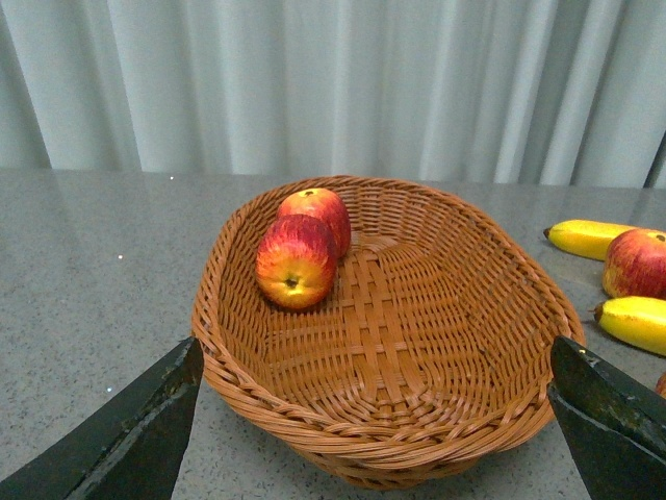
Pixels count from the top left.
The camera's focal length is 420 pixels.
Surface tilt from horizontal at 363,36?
87 degrees
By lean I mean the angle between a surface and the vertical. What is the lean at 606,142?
2 degrees
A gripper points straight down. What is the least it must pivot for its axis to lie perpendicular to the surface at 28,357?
0 degrees
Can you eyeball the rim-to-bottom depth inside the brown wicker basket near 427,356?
0.056 m
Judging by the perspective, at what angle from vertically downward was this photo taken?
62 degrees
